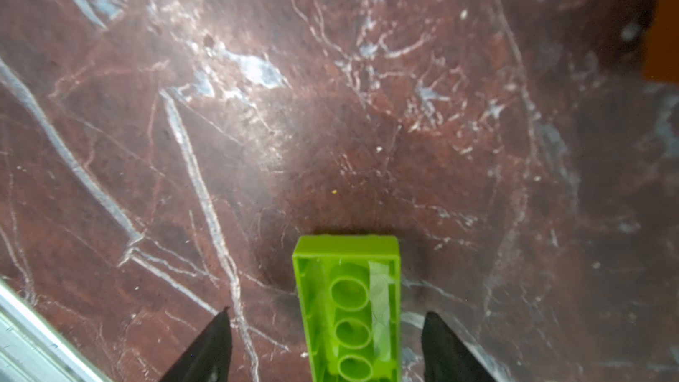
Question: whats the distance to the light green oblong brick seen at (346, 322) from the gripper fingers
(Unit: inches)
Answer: 0.3 in.

